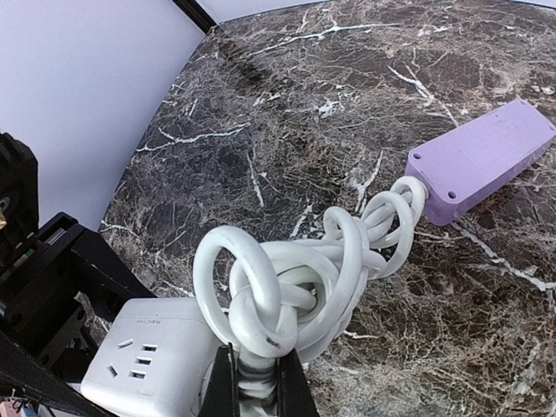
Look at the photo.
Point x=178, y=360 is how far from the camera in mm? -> That's 96 millimetres.
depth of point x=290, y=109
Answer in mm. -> The camera is 372 millimetres from point x=290, y=109.
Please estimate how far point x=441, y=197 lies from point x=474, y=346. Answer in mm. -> Straight line: 128 millimetres.
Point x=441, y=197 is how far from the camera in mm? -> Estimated at 168 millimetres.
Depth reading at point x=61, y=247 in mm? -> Depth: 131 millimetres.
